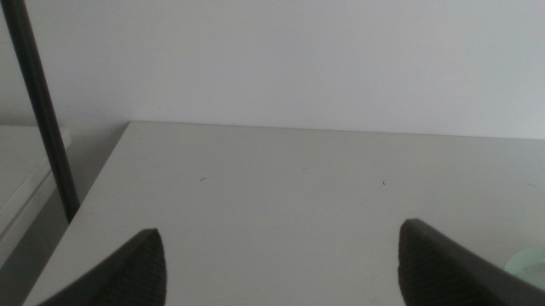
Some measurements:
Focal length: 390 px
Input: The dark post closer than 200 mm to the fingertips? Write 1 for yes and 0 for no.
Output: 0
